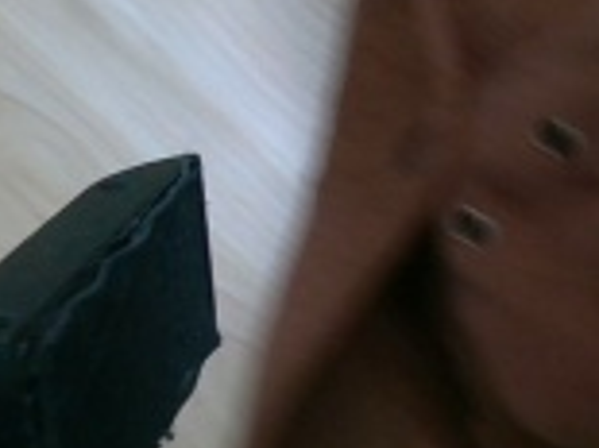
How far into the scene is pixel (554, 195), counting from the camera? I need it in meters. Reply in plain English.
The camera sees pixel (554, 195) at a depth of 0.180 m.
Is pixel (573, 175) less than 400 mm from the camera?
yes
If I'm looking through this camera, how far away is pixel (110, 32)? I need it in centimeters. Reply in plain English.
Pixel (110, 32) is at a depth of 26.3 cm.
